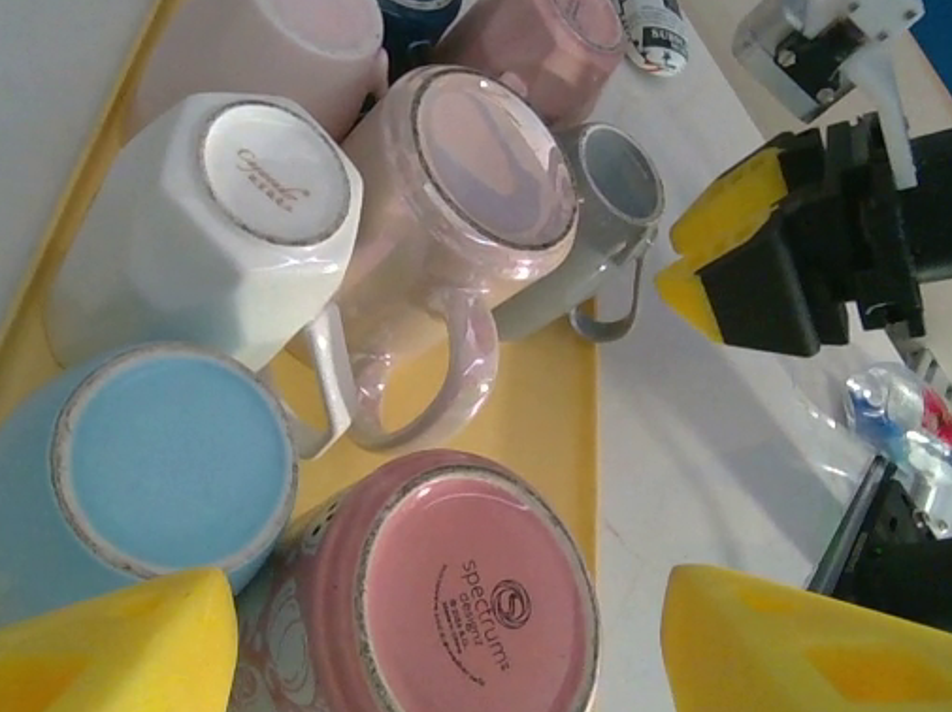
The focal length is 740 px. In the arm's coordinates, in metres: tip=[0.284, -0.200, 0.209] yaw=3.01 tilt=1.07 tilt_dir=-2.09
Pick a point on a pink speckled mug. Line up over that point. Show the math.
Pink speckled mug: at (455, 622)
Going straight down, the gripper lands at: (112, 679)
Gap right in the picture ≈ 0.054 m
Gap up in the picture ≈ 0.009 m
Picture right, in the arm's axes = (cos(yaw), sin(yaw)) = (cos(3.01), sin(3.01)) = (-0.991, 0.131)
Picture up, in the arm's axes = (-sin(yaw), cos(yaw)) = (-0.131, -0.991)
Move = gap right × picture right + gap up × picture up = 0.054 × (-0.991, 0.131) + 0.009 × (-0.131, -0.991) = (-0.055, -0.002) m
New position = tip + move = (0.284, -0.200) + (-0.055, -0.002) = (0.229, -0.202) m
Distance to move = √((-0.055)² + (-0.002)²) = 0.055 m
Lined up already (within 0.02 m)? 0.055 ≥ 0.02, so no
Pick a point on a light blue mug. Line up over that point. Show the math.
Light blue mug: at (170, 473)
Going straight down, the gripper lands at: (112, 679)
Gap right in the picture ≈ -0.016 m (measured in the arm's xy plane; from this camera angle, the point appears right of the landing spot)
Gap up in the picture ≈ 0.038 m
Picture right, in the arm's axes = (cos(yaw), sin(yaw)) = (cos(3.01), sin(3.01)) = (-0.991, 0.131)
Picture up, in the arm's axes = (-sin(yaw), cos(yaw)) = (-0.131, -0.991)
Move = gap right × picture right + gap up × picture up = -0.016 × (-0.991, 0.131) + 0.038 × (-0.131, -0.991) = (0.011, -0.040) m
New position = tip + move = (0.284, -0.200) + (0.011, -0.040) = (0.295, -0.240) m
Distance to move = √(0.011² + (-0.040)²) = 0.041 m
Lined up already (within 0.02 m)? 0.041 ≥ 0.02, so no
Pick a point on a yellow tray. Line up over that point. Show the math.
Yellow tray: at (572, 424)
Going straight down, the gripper lands at: (112, 679)
Gap right in the picture ≈ 0.207 m
Gap up in the picture ≈ 0.128 m
Picture right, in the arm's axes = (cos(yaw), sin(yaw)) = (cos(3.01), sin(3.01)) = (-0.991, 0.131)
Picture up, in the arm's axes = (-sin(yaw), cos(yaw)) = (-0.131, -0.991)
Move = gap right × picture right + gap up × picture up = 0.207 × (-0.991, 0.131) + 0.128 × (-0.131, -0.991) = (-0.222, -0.100) m
New position = tip + move = (0.284, -0.200) + (-0.222, -0.100) = (0.062, -0.300) m
Distance to move = √((-0.222)² + (-0.100)²) = 0.243 m
Lined up already (within 0.02 m)? 0.243 ≥ 0.02, so no
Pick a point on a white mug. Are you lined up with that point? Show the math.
White mug: at (257, 189)
Going straight down, the gripper lands at: (112, 679)
Gap right in the picture ≈ -0.008 m (measured in the arm's xy plane; from this camera angle, the point appears right of the landing spot)
Gap up in the picture ≈ 0.118 m
Picture right, in the arm's axes = (cos(yaw), sin(yaw)) = (cos(3.01), sin(3.01)) = (-0.991, 0.131)
Picture up, in the arm's axes = (-sin(yaw), cos(yaw)) = (-0.131, -0.991)
Move = gap right × picture right + gap up × picture up = -0.008 × (-0.991, 0.131) + 0.118 × (-0.131, -0.991) = (-0.008, -0.118) m
New position = tip + move = (0.284, -0.200) + (-0.008, -0.118) = (0.276, -0.318) m
Distance to move = √((-0.008)² + (-0.118)²) = 0.118 m
Lined up (within 0.02 m)? 0.118 ≥ 0.02, so no
